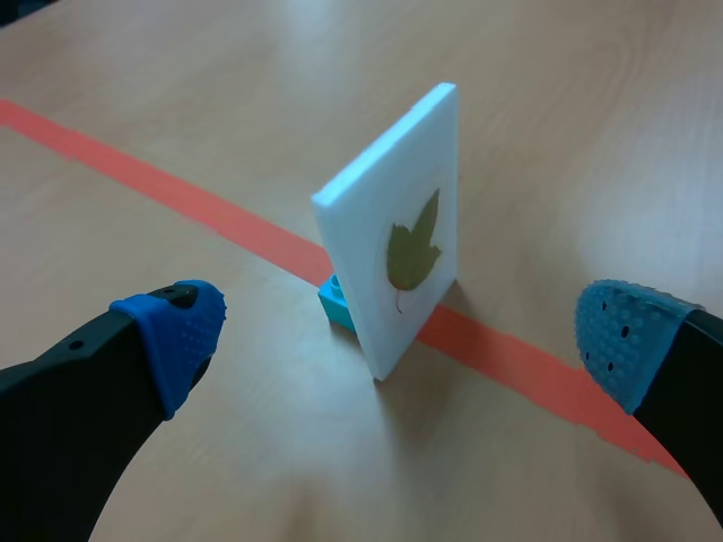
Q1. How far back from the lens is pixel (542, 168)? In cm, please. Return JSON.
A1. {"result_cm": 22.1}

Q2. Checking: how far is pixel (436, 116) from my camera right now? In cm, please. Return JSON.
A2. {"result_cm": 12.2}

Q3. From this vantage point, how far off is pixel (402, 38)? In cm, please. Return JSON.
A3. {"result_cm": 30.3}

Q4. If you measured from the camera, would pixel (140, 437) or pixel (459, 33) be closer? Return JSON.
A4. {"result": "pixel (140, 437)"}

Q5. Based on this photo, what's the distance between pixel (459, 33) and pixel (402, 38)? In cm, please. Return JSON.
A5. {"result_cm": 3.8}

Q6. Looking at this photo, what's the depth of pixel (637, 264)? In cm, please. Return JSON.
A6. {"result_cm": 18.5}

